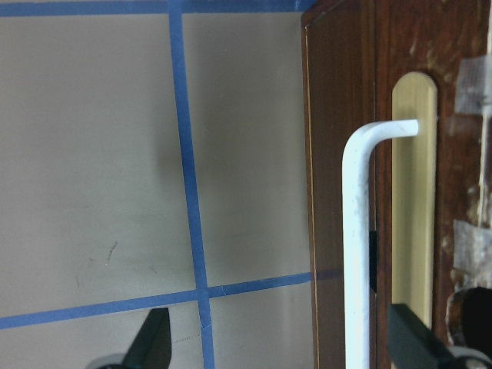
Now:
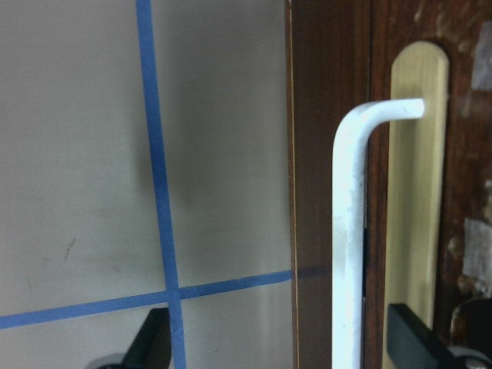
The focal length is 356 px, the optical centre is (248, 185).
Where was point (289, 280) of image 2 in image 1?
[309, 282]
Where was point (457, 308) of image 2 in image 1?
[451, 297]
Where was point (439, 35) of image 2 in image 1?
[429, 67]
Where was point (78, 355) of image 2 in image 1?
[118, 347]
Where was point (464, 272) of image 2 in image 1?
[455, 266]
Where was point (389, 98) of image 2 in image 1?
[390, 117]
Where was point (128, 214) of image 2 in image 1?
[163, 220]
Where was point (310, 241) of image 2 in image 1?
[327, 244]
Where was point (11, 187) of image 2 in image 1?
[63, 197]
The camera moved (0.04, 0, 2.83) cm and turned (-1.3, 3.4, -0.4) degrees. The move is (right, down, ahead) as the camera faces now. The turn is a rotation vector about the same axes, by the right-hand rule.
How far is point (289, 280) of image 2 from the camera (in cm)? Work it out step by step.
Same point in image 1: (309, 282)
Lens distortion: small
With the camera's turn undone = (309, 282) rotated by (1.3, -3.4, 0.4) degrees = (287, 273)
Shift in y = 273 - 280 = -7 px, too small to triangulate
Depth: about 31.4 cm
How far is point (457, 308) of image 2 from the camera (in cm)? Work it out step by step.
Same point in image 1: (451, 297)
Lens distortion: small
With the camera's turn undone = (451, 297) rotated by (1.3, -3.4, 0.4) degrees = (422, 286)
Shift in x = 422 - 457 = -35 px
Pixels from centre = 422 - 248 = 174 px
Depth = (focal length * move right - pixels from centre * move ahead) / shift = (356 * 0.04 - 174 * 2.83) / (-35) = (14.24 - 492.42) / (-35) = -478.18 / (-35) = 13.7 cm
